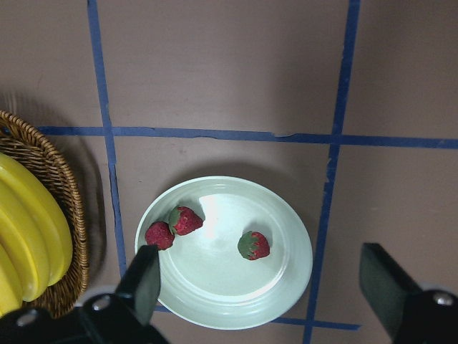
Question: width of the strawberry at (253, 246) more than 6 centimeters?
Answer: No.

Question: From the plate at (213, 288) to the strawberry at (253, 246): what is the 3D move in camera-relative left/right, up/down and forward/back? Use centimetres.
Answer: 4.5 centimeters right, 6.3 centimeters up and 5.5 centimeters back.

